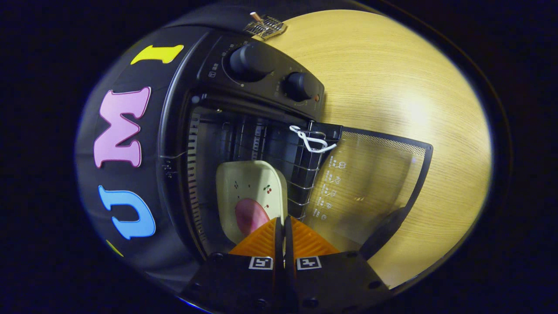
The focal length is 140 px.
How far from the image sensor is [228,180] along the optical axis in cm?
22.6

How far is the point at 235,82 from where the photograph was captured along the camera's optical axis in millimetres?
83

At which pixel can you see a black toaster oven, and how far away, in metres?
(261, 83), 0.100 metres

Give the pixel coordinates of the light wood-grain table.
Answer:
(392,78)

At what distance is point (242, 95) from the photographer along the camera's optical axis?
0.306 feet

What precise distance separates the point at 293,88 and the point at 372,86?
127 millimetres

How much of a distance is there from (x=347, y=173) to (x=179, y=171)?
7.67 inches

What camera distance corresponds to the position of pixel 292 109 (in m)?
0.14

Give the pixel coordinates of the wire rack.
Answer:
(301, 172)

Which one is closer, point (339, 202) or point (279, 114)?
point (279, 114)

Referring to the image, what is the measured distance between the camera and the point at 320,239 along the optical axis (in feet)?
0.31

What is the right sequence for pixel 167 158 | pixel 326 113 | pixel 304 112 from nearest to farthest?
1. pixel 167 158
2. pixel 304 112
3. pixel 326 113

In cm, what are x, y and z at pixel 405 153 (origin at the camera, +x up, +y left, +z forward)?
(1.4, -15.6, 13.2)

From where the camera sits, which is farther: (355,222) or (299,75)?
(355,222)

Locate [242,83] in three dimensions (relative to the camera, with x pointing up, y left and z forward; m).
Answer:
(0.067, 0.030, 0.088)

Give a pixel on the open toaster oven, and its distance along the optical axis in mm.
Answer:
(183, 131), 72 mm

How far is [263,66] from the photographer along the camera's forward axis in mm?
81

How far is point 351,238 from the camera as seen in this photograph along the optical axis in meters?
0.18

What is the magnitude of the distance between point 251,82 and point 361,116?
15.4 cm

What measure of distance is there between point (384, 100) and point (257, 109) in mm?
167

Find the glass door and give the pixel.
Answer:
(375, 183)

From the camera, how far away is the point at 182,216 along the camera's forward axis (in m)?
0.08

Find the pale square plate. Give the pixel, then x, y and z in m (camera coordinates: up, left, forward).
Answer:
(250, 192), at (-0.046, 0.044, 0.190)
